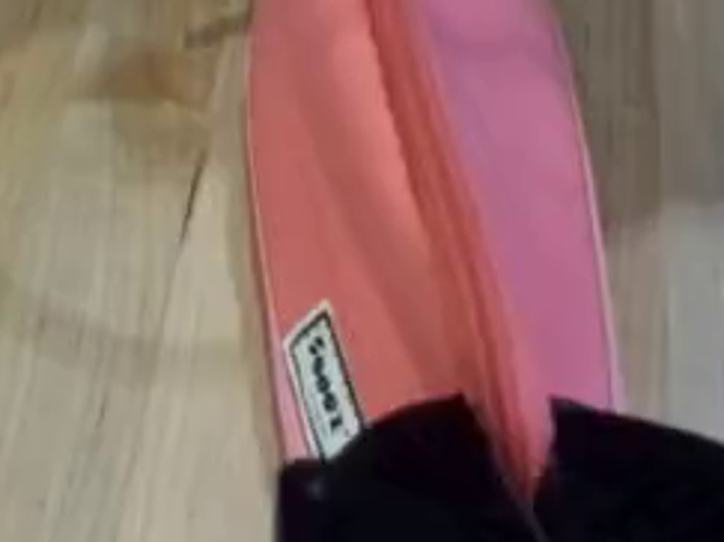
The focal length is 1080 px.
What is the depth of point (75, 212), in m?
0.32
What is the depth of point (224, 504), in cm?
27.6
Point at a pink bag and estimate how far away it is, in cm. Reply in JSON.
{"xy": [415, 129], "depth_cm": 21.5}
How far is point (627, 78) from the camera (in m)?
0.34
